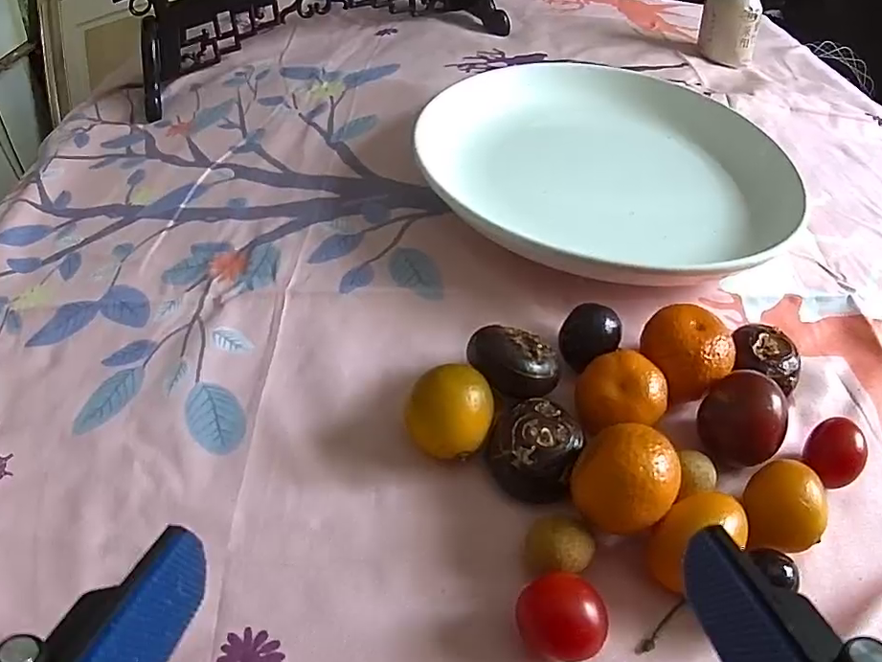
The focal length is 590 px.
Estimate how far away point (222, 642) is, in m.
0.185
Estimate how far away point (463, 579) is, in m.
0.204
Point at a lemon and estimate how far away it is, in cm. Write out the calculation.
Location: (449, 407)
Edge pixels: (449, 364), (449, 459)
Size in pixels = 459 - 364 = 95 px
Real size: about 3.6 cm
Distance from the camera = focal length * real size / size in pixels = 590 * 3.6 / 95 = 22.4 cm
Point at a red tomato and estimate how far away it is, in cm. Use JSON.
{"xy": [561, 615], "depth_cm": 17.1}
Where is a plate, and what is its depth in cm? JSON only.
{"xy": [603, 174], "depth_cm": 35.9}
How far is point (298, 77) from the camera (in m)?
0.488
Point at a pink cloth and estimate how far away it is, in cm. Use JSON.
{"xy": [193, 326], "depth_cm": 29.0}
